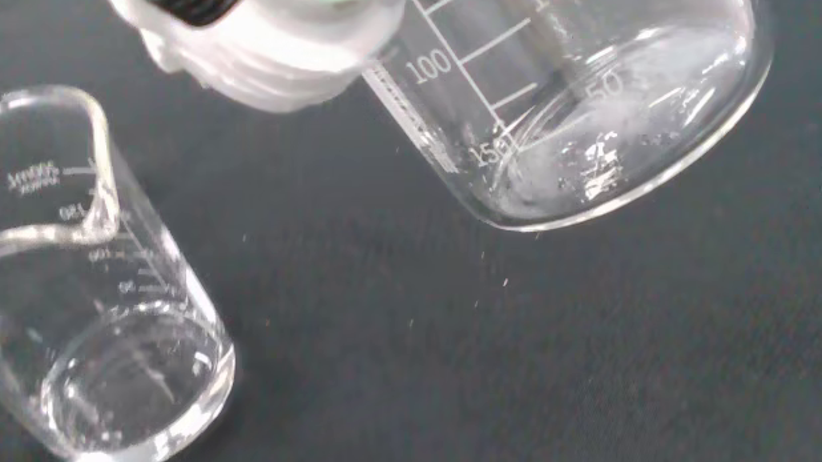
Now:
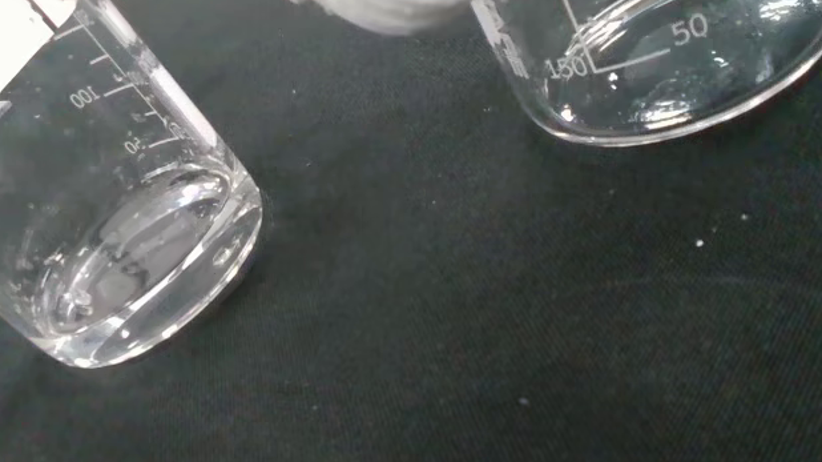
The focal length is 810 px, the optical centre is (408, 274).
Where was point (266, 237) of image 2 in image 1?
[236, 390]
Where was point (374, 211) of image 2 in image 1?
[325, 390]
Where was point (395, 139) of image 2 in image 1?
[338, 324]
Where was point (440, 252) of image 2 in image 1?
[377, 444]
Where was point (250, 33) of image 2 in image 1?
[193, 143]
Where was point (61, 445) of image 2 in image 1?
out of view
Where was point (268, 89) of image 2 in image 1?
[219, 223]
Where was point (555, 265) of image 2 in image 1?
out of view
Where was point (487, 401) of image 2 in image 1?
out of view
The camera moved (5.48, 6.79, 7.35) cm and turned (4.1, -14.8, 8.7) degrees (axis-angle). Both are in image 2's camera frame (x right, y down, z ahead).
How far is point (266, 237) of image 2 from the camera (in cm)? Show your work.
Match in image 1: (236, 390)
Lens distortion: small
With the camera's turn undone = (236, 390) rotated by (-4.1, 14.8, -8.7) degrees = (470, 456)
Disparity in y = 456 - 237 = 219 px
Pixels from centre = 456 - 274 = 182 px
Depth = (focal length * move down - pixels from centre * move ahead) / disparity = (810 * 6.79 - 182 * 7.35) / 219 = (5499.9 - 1337.7) / 219 = 4162.2 / 219 = 19.0 cm
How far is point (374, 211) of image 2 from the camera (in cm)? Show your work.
Match in image 1: (325, 390)
Lens distortion: small
With the camera's turn undone = (325, 390) rotated by (-4.1, 14.8, -8.7) degrees = (559, 447)
Disparity in y = 447 - 211 = 236 px
Pixels from centre = 447 - 274 = 173 px
Depth = (focal length * move down - pixels from centre * move ahead) / disparity = (810 * 6.79 - 173 * 7.35) / 236 = (5499.9 - 1271.55) / 236 = 4228.35 / 236 = 17.9 cm
